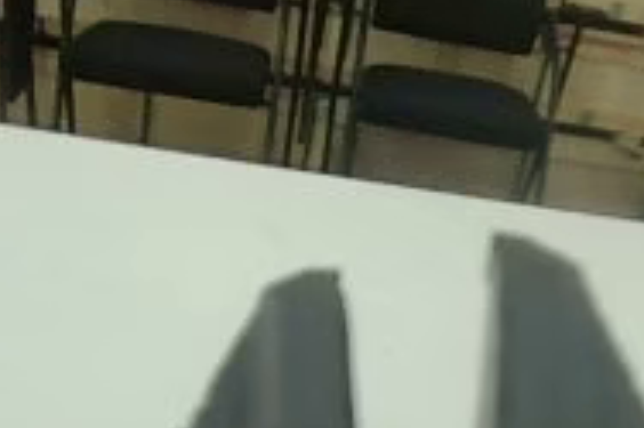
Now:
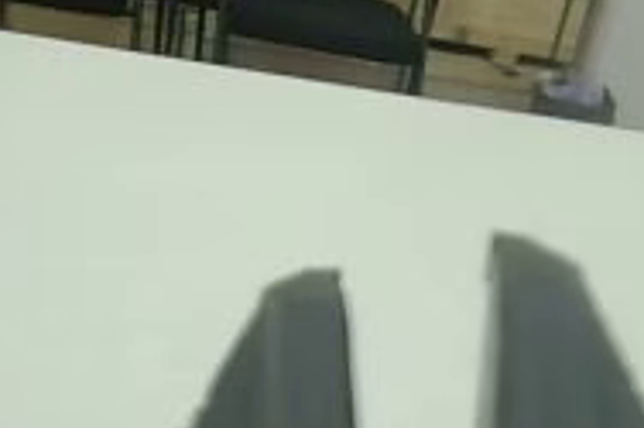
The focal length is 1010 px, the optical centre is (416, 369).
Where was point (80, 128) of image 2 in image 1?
[250, 257]
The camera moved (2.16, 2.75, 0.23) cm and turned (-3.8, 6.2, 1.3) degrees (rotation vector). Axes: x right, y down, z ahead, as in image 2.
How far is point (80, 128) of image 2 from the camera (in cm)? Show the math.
Same point in image 1: (250, 257)
Lens distortion: small
Corrected for the turn = (250, 257) rotated by (3.8, -6.2, -1.3) degrees = (130, 190)
Shift in y = 190 - 128 = 62 px
Pixels from centre = 190 - 369 = -179 px
Depth = (focal length * move down - pixels from centre * move ahead) / shift = (1010 * 2.75 - (-179) * 0.23) / 62 = (2777.5 - (-41.17)) / 62 = 2818.67 / 62 = 45.5 cm
